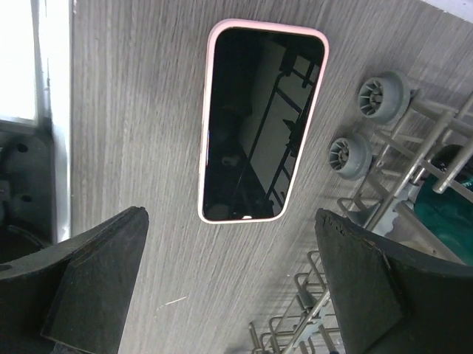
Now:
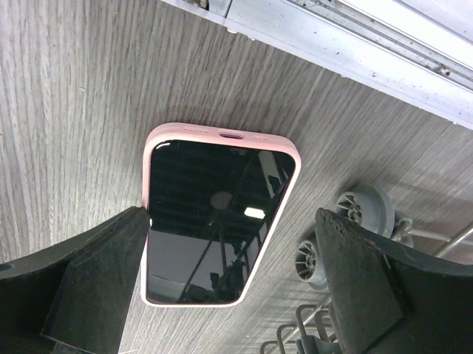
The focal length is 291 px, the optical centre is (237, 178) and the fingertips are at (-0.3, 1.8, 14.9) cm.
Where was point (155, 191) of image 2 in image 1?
[216, 79]
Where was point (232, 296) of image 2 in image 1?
[278, 208]
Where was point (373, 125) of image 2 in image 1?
[380, 16]
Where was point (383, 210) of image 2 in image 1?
[401, 89]
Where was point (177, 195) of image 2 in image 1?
[233, 83]
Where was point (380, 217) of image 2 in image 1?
[399, 94]
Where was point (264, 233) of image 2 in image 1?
[299, 140]
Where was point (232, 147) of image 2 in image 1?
[271, 31]
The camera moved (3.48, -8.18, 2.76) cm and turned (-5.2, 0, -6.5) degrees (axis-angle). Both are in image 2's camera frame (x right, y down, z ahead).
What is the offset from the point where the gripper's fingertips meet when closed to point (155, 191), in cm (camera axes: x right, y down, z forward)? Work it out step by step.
In image 1: (216, 79)
Lens distortion: small
With the camera's turn undone = (216, 79) rotated by (5.2, 0, 6.5) degrees = (229, 47)
Parallax in y = 47 - 191 = -144 px
Pixels from centre = 47 - 178 = -131 px
Depth = (focal length * move down - pixels from centre * move ahead) / parallax = (291 * (-8.18) - (-131) * 2.76) / (-144) = (-2380.38 - (-361.56)) / (-144) = -2018.82 / (-144) = 14.0 cm
Right of the camera = (x - centre x) * depth / focal length = (155 - 237) * 14.0 / 291 = -3.9 cm
Down from the camera = (y - centre y) * depth / focal length = (191 - 178) * 14.0 / 291 = 0.6 cm
From the fingertips = (right, down, depth) - fingertips = (-3.9, 0.6, 14.0) - (-0.3, 1.8, 14.9) = (-3.6, -1.2, -0.9) cm
Between the fingers? maybe
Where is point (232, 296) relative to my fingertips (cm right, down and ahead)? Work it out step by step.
In image 1: (278, 208)
Lens distortion: small
With the camera's turn undone = (278, 208) rotated by (5.2, 0, 6.5) degrees = (276, 186)
Parallax in y = 186 - 296 = -110 px
Pixels from centre = 186 - 178 = 8 px
Depth = (focal length * move down - pixels from centre * move ahead) / parallax = (291 * (-8.18) - 8 * 2.76) / (-110) = (-2380.38 - 22.08) / (-110) = -2402.46 / (-110) = 21.8 cm
Right of the camera = (x - centre x) * depth / focal length = (232 - 237) * 21.8 / 291 = -0.4 cm
Down from the camera = (y - centre y) * depth / focal length = (296 - 178) * 21.8 / 291 = 8.8 cm
From the fingertips = (right, down, depth) - fingertips = (-0.4, 8.8, 21.8) - (-0.3, 1.8, 14.9) = (-0.1, 7.0, 6.9) cm
Between the fingers? no
